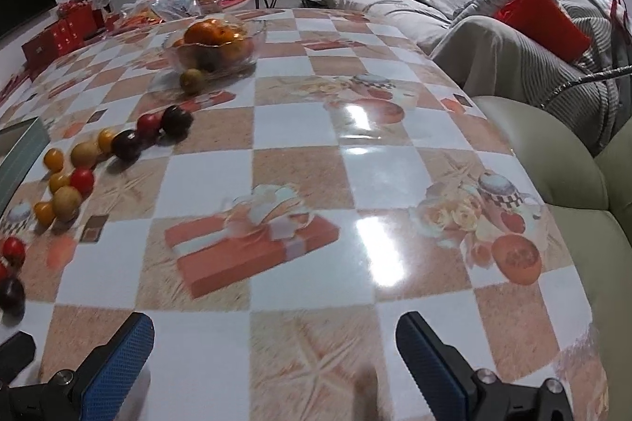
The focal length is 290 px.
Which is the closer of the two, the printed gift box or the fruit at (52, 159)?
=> the printed gift box
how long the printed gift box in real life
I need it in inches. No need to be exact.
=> around 3 inches
